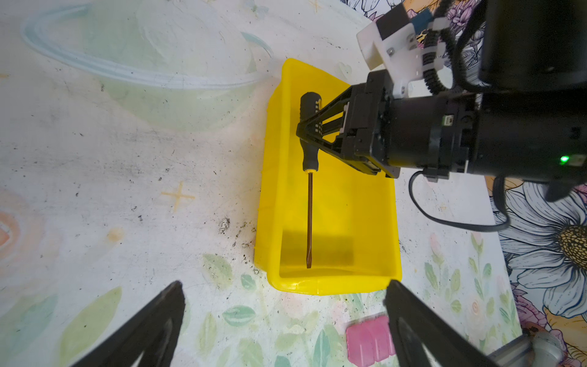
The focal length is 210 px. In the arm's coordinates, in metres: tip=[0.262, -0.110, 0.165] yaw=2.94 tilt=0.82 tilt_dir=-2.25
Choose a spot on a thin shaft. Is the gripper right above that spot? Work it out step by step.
Thin shaft: at (308, 247)
Going straight down, the gripper lands at: (227, 259)
Offset right in the picture ≈ 0.088 m
Offset up in the picture ≈ 0.010 m
Picture right, in the arm's axes = (cos(yaw), sin(yaw)) = (cos(2.94), sin(2.94)) = (-0.980, 0.200)
Picture up, in the arm's axes = (-sin(yaw), cos(yaw)) = (-0.200, -0.980)
Move = offset right · picture right + offset up · picture up = 0.088 · (-0.980, 0.200) + 0.010 · (-0.200, -0.980) = (-0.088, 0.008) m
New position = tip + move = (0.262, -0.110) + (-0.088, 0.008) = (0.174, -0.102) m
Length of the move = √((-0.088)² + 0.008²) = 0.088 m
Lined up (within 0.02 m)? 0.088 ≥ 0.02, so no
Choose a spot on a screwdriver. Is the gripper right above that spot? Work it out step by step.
Screwdriver: at (310, 100)
Going straight down, the gripper lands at: (227, 259)
Offset right in the picture ≈ 0.075 m
Offset up in the picture ≈ 0.172 m
Picture right, in the arm's axes = (cos(yaw), sin(yaw)) = (cos(2.94), sin(2.94)) = (-0.980, 0.200)
Picture up, in the arm's axes = (-sin(yaw), cos(yaw)) = (-0.200, -0.980)
Move = offset right · picture right + offset up · picture up = 0.075 · (-0.980, 0.200) + 0.172 · (-0.200, -0.980) = (-0.108, -0.154) m
New position = tip + move = (0.262, -0.110) + (-0.108, -0.154) = (0.154, -0.264) m
Length of the move = √((-0.108)² + (-0.154)²) = 0.188 m
Lined up (within 0.02 m)? 0.188 ≥ 0.02, so no
